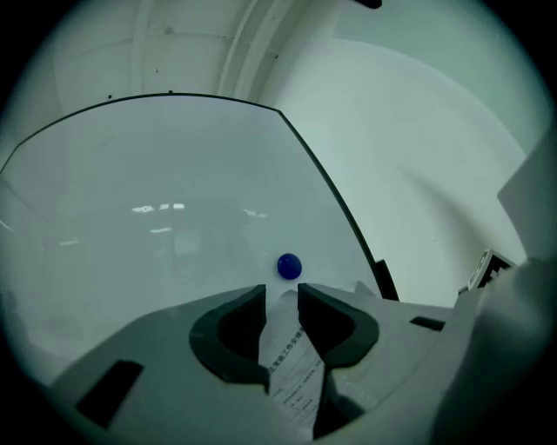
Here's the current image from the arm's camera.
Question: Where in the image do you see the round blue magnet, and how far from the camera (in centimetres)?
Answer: (289,267), 13.9 cm

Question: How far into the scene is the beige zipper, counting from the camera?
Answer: This image doesn't seem to have a beige zipper in it.

